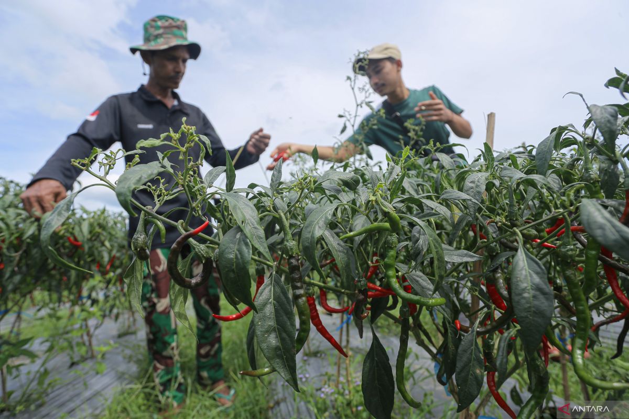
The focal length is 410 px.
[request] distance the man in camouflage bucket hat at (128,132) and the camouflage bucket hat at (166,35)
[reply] roughly 0.46m
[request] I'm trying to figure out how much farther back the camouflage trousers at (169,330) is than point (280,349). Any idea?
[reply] Something like 1.02m.
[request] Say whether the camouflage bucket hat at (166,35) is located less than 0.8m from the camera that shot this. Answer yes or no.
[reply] no
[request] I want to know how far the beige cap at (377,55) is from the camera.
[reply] 1.82m.
